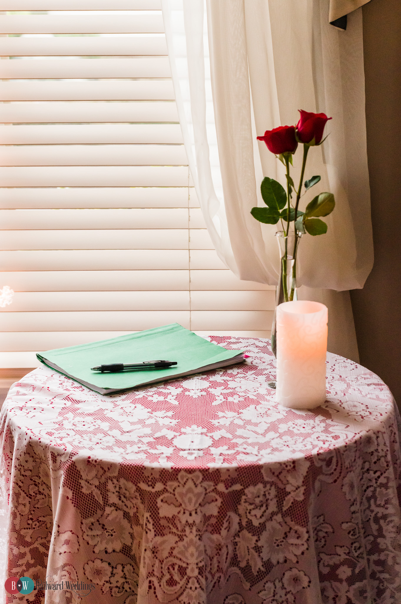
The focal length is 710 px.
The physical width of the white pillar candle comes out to 69 millimetres.
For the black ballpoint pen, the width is 12 millimetres.
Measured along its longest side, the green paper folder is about 336 millimetres.
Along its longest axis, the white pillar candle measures 153 millimetres.
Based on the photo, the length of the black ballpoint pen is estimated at 138 millimetres.
